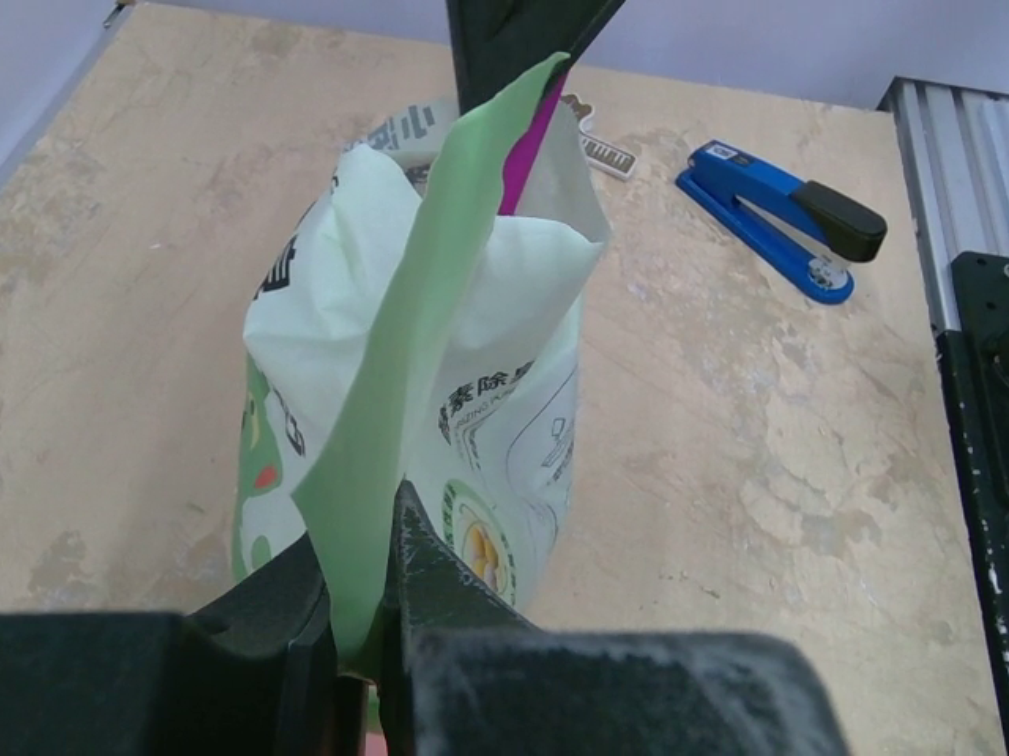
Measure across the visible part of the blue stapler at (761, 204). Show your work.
Actual size ~ 14.1 cm
Edge pixels: (689, 159), (855, 262)
Apparent size = sqrt((855 - 689)**2 + (262 - 159)**2) = 195 px
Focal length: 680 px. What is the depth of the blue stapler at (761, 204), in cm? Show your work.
Distance from the camera = focal length * actual size / apparent size = 680 * 14.1 / 195 = 49.2 cm
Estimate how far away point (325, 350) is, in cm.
17.7
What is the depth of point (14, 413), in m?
0.433
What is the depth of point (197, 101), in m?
0.584
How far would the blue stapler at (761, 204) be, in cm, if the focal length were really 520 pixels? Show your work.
Distance from the camera = focal length * actual size / apparent size = 520 * 14.1 / 195 = 37.6 cm
